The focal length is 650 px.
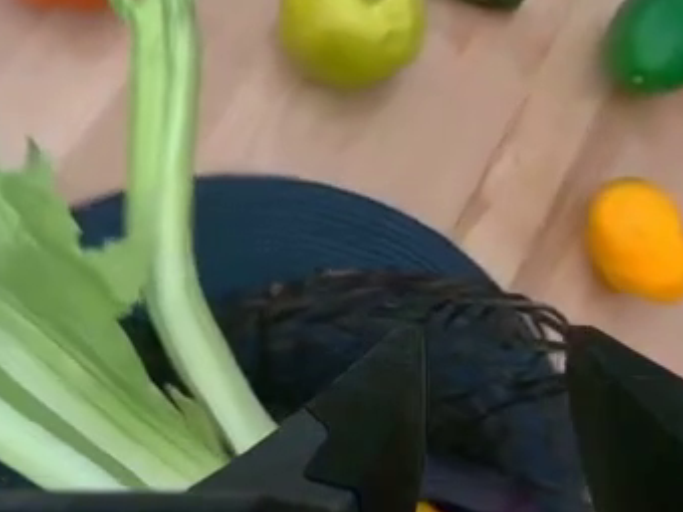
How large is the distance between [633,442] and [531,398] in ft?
0.877

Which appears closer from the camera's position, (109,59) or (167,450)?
(167,450)

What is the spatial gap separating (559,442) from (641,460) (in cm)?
29.6

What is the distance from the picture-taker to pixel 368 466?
0.064 meters

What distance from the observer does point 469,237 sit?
0.375 meters

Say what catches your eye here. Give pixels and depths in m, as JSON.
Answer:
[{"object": "celery", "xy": [7, 278], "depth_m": 0.170}]

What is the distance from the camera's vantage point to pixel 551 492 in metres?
0.335

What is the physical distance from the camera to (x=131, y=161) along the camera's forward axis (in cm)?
19.7

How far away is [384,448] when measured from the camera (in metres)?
0.070

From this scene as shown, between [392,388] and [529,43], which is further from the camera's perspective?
[529,43]

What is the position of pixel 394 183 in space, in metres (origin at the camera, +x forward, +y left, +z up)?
(0.369, -0.031, 0.041)

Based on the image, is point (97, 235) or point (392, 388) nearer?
point (392, 388)

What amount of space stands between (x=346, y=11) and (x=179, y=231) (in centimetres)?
16.1

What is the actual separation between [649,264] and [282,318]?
20.6 cm

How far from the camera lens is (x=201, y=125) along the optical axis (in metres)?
0.350

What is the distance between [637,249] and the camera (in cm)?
34.5

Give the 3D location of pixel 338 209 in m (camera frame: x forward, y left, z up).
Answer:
(0.358, 0.000, 0.025)

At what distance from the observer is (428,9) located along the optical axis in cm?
38.3
